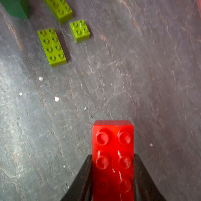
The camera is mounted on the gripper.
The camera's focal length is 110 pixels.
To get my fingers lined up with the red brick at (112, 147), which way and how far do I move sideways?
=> right: 0.1cm
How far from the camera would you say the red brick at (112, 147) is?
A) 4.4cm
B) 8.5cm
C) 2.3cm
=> B
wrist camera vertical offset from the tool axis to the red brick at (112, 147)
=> up: 1.9cm
